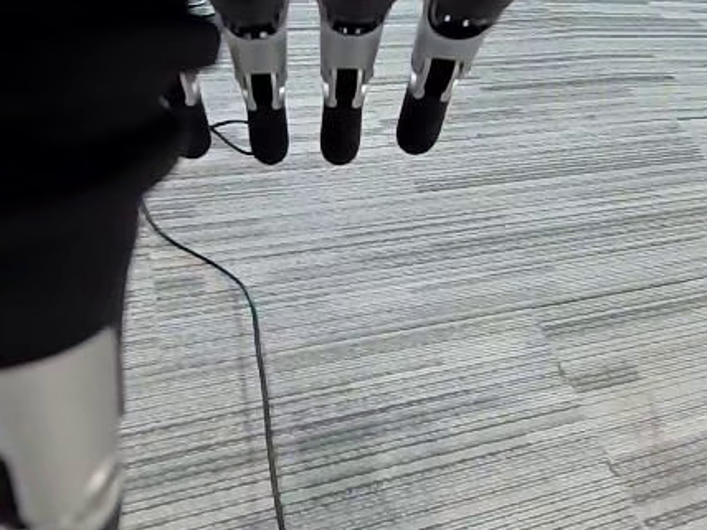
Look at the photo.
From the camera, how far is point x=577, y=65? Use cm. I'd estimate 114.0 cm.
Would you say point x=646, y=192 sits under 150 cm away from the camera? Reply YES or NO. YES
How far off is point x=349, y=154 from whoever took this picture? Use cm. Point x=349, y=154 sits about 23.5 cm away.
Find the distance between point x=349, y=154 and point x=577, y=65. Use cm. Roughly 109.4 cm in a straight line.
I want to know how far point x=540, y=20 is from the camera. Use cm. It's 121.2 cm away.
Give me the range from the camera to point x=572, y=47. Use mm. About 1175 mm from the camera.
